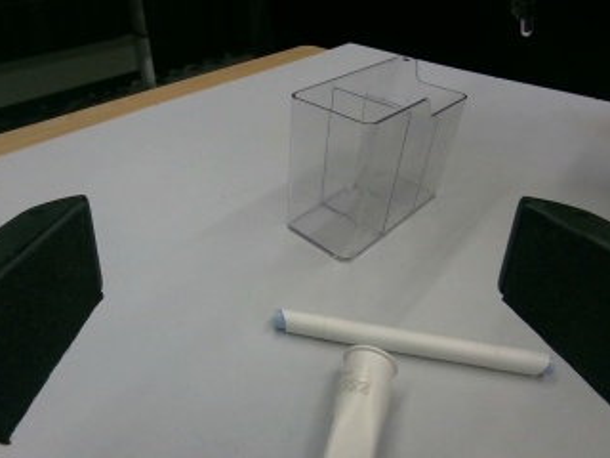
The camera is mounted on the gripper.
Query: the depth at the shorter white cylinder at x=361, y=395? Measure in cm. Tell me briefly.
Result: Roughly 18.6 cm from the viewpoint.
Query: Order the long white tube at x=410, y=340 and point x=471, y=88 by distance to the camera: which is closest? Answer in a sentence.
Result: The long white tube at x=410, y=340 is nearer.
Query: is point x=349, y=291 more distant from the lens than point x=345, y=392
Result: yes
